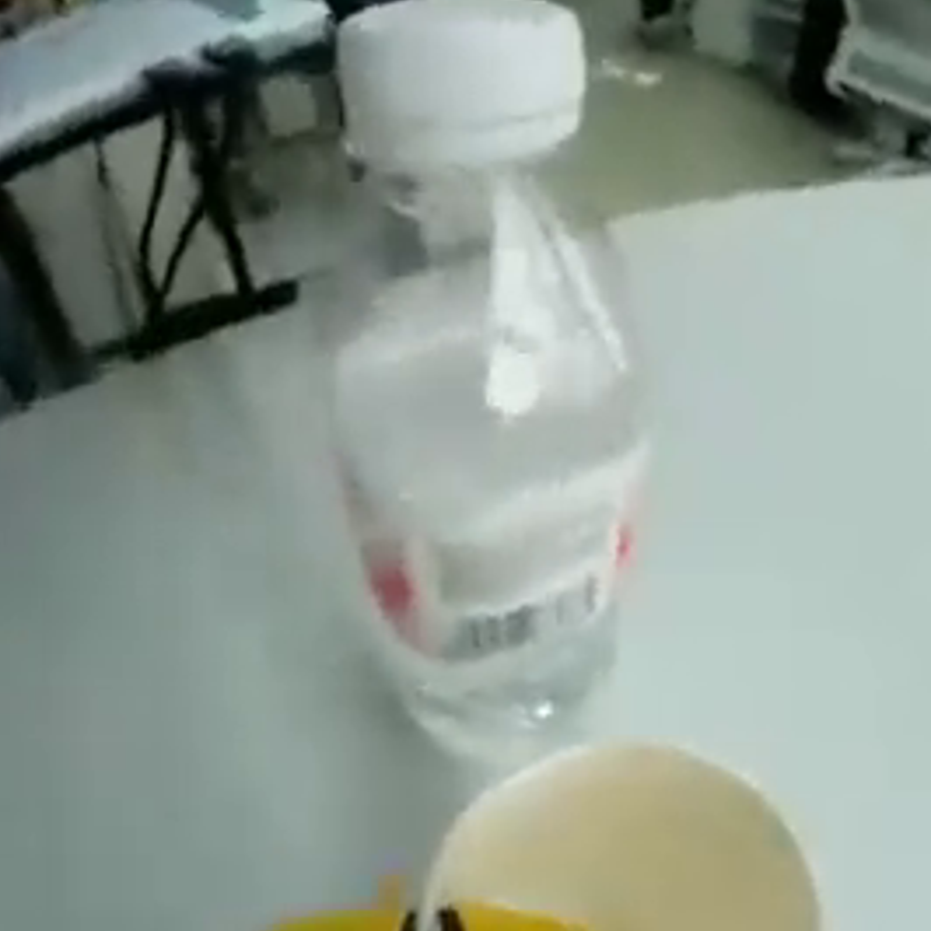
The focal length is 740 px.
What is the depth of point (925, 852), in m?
0.162
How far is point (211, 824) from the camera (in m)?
0.192
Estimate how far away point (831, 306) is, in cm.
32.6
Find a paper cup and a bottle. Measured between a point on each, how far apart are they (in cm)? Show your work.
Paper cup: at (645, 848), depth: about 11.0 cm
Bottle: at (484, 369), depth: about 9.8 cm
Difference in the image plane: about 7.9 cm
Depth difference = 11.0 - 9.8 = 1.2 cm
Total distance = sqrt(difference in the image plane^2 + depth difference^2) = sqrt(7.9^2 + 1.2^2) = 8.0 cm
